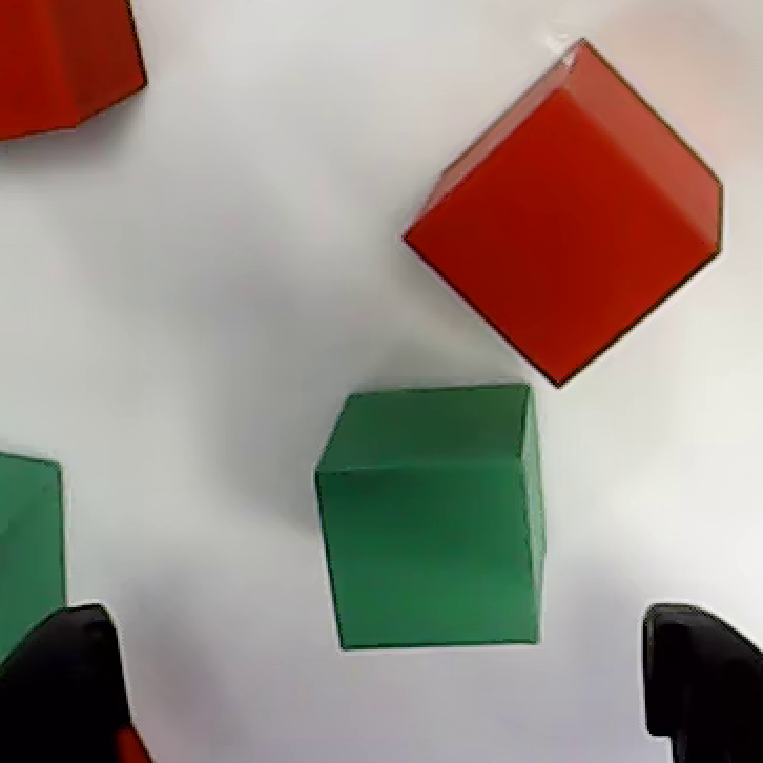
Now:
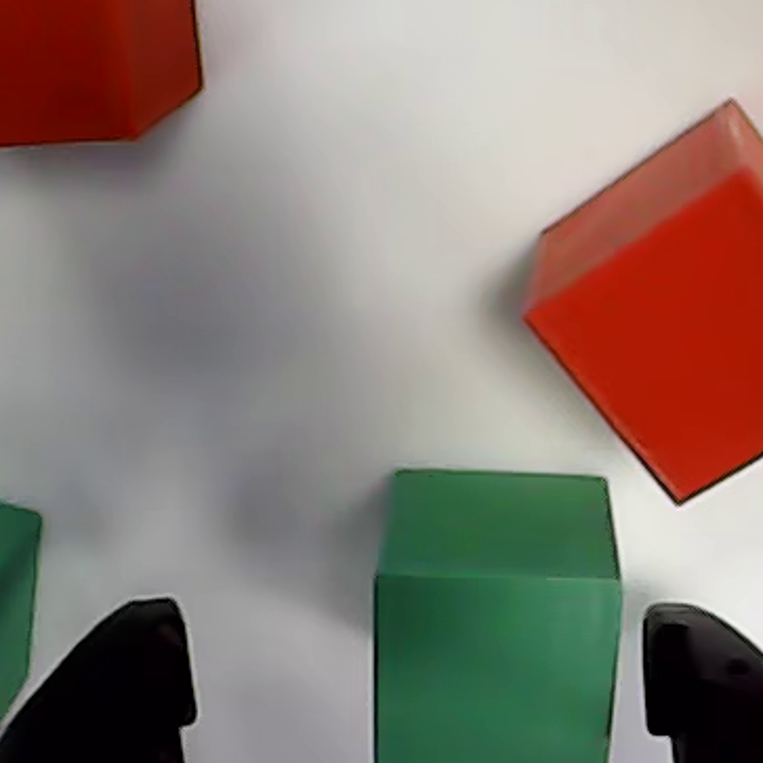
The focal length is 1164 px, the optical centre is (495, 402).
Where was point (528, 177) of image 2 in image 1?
[415, 125]
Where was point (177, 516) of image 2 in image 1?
[170, 447]
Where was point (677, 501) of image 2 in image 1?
[557, 384]
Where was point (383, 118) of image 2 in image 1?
[291, 92]
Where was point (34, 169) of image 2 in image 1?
[23, 169]
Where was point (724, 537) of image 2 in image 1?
[635, 423]
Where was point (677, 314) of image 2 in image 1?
[528, 221]
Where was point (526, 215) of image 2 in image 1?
[418, 157]
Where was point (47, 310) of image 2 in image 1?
[46, 284]
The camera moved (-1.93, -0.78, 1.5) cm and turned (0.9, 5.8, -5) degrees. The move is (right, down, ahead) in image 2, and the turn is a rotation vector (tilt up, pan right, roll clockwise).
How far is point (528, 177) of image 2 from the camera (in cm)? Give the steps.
In image 1: (415, 125)
Lens distortion: too large to triangulate
Depth by eye ≈ 9.4 cm
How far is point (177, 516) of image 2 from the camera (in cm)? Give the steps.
In image 1: (170, 447)
Lens distortion: too large to triangulate
Depth by eye ≈ 10.8 cm
